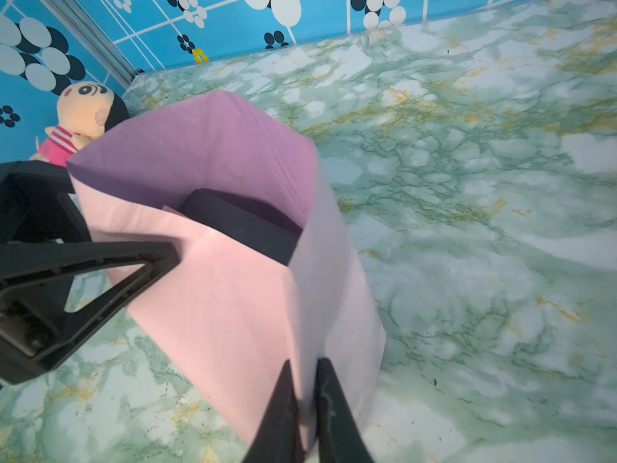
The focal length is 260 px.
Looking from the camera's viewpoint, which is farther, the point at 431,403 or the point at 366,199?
the point at 366,199

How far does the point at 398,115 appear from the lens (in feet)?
1.05

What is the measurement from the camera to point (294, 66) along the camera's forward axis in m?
0.43

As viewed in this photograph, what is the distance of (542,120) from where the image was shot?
0.27 meters

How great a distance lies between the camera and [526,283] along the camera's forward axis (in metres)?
0.21

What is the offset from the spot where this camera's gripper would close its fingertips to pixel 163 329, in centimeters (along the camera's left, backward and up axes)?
(7.8, -4.5, -0.2)

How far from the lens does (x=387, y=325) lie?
0.738 feet

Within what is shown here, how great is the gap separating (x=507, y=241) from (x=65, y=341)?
0.31 metres

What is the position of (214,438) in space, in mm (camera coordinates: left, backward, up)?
(81, -222, -166)

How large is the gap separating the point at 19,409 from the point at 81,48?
67.0 cm

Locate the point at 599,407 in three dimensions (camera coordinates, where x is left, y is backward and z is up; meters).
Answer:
(-0.183, -0.172, -0.104)

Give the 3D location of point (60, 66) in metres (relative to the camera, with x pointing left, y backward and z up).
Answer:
(0.544, -0.537, 0.335)

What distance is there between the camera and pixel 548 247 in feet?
0.71

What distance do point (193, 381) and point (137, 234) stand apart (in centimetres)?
8.0

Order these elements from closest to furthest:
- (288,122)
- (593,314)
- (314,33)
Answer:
1. (593,314)
2. (288,122)
3. (314,33)

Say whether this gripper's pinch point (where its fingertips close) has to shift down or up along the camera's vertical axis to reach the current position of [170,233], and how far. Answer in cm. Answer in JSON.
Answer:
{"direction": "up", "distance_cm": 4.8}

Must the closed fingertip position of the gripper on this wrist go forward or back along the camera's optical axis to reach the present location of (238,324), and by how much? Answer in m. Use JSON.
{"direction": "forward", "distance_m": 0.028}

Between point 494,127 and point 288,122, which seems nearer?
point 494,127

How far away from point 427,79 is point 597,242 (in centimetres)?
23.8

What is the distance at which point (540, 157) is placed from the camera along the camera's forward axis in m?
0.25

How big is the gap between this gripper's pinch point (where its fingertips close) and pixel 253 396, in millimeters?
36

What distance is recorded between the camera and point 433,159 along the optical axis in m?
0.28

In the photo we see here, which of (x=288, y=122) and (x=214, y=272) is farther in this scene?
(x=288, y=122)

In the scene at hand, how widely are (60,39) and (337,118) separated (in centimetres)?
65.5

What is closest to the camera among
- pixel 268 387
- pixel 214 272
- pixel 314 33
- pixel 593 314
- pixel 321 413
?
pixel 321 413

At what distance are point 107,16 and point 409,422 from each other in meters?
0.83

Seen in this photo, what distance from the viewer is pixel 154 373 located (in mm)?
265
